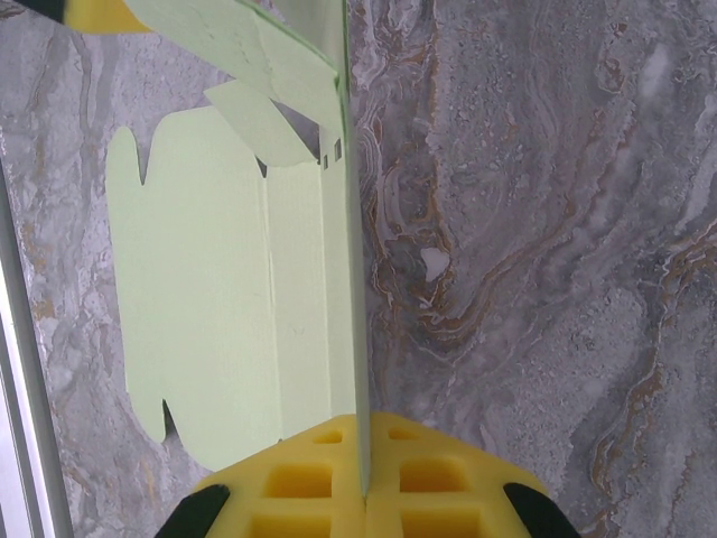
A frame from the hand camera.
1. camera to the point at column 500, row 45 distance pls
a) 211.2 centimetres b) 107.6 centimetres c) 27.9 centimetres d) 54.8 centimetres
c
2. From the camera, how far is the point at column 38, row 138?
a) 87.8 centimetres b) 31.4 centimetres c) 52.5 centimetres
b
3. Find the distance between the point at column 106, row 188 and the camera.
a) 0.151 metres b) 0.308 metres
b
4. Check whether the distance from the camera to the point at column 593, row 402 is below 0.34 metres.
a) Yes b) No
a
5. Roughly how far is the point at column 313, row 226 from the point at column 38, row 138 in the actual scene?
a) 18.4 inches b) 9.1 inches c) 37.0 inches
b
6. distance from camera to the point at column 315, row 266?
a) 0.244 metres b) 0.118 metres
a
